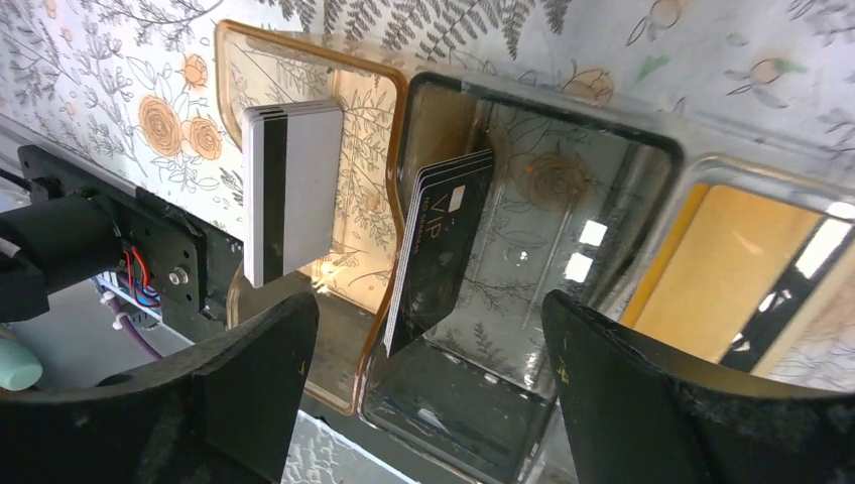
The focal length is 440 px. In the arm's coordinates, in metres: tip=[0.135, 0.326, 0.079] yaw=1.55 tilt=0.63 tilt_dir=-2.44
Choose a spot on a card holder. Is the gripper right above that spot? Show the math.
Card holder: at (529, 242)
Going straight down, the gripper lands at: (497, 228)
Gap right in the picture ≈ 0.015 m
Gap up in the picture ≈ -0.006 m
Picture right, in the arm's axes = (cos(yaw), sin(yaw)) = (cos(1.55), sin(1.55)) = (0.021, 1.000)
Picture up, in the arm's axes = (-sin(yaw), cos(yaw)) = (-1.000, 0.021)
Move = gap right × picture right + gap up × picture up = 0.015 × (0.021, 1.000) + (-0.006) × (-1.000, 0.021) = (0.006, 0.015) m
New position = tip + move = (0.135, 0.326) + (0.006, 0.015) = (0.141, 0.341) m
Length of the move = √(0.006² + 0.015²) = 0.016 m
Lined up (within 0.02 m)? 0.016 < 0.02, so yes
